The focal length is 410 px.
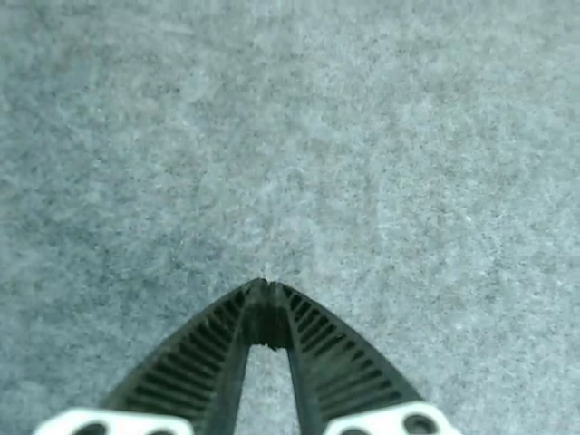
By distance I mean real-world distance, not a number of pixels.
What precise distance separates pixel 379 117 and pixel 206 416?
0.139 m

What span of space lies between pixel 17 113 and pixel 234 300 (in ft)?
0.396

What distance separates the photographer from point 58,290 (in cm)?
14.6

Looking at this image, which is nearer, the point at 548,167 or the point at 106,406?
the point at 106,406

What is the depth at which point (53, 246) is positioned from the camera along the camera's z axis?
0.489 ft

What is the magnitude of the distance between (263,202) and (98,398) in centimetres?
8.9

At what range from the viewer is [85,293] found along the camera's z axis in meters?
0.146

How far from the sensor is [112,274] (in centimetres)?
14.9

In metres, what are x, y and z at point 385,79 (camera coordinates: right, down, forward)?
(0.038, -0.062, 0.183)

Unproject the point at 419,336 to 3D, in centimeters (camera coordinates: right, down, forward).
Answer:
(4.5, 4.5, 15.7)

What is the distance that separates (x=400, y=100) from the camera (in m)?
0.182

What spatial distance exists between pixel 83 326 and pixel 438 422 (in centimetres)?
12.2

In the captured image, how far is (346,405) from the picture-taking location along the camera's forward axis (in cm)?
8.1

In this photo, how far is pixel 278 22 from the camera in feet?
0.606

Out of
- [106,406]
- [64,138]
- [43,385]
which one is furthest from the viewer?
[64,138]

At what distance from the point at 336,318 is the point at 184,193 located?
0.084m

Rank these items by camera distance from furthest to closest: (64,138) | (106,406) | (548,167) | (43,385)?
(548,167) > (64,138) > (43,385) > (106,406)

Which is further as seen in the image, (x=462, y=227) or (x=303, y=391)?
(x=462, y=227)

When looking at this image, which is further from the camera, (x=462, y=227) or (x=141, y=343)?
(x=462, y=227)

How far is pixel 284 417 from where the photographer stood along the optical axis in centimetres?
14.5

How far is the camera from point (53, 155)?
158 mm

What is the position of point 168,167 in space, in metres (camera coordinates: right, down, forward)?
(-0.052, -0.020, 0.161)
